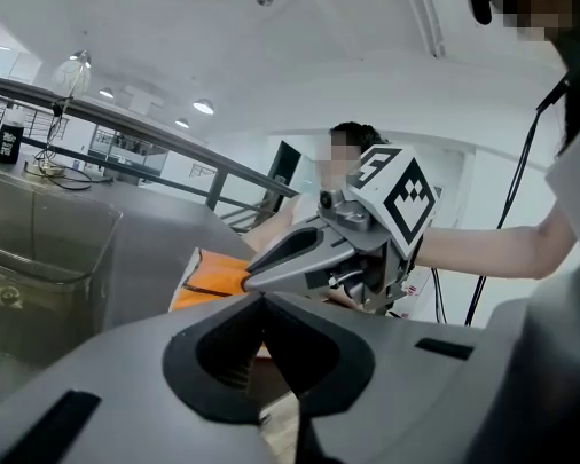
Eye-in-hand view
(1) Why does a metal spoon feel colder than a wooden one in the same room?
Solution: Metal conducts heat away from your hand faster than wood does, so it feels colder.
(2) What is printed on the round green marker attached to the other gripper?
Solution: The marker is black and white, on a block.
(3) For this image, determine the depth of the surface at (213, 48). I need it in cm.
Solution: 196.4 cm
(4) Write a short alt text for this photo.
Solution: Wrist view of two grippers at a grey table
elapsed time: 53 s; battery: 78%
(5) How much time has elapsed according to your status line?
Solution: The elapsed time is 53 seconds.
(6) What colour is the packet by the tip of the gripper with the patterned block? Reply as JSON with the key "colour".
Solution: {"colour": "orange"}
(7) What depth does the camera see the surface at (315, 86) at in cm?
Solution: 234.0 cm
(8) Of the orange tissue packet seen at (211, 274) and the surface at (172, 260), is the latter farther from the camera?
Solution: Yes
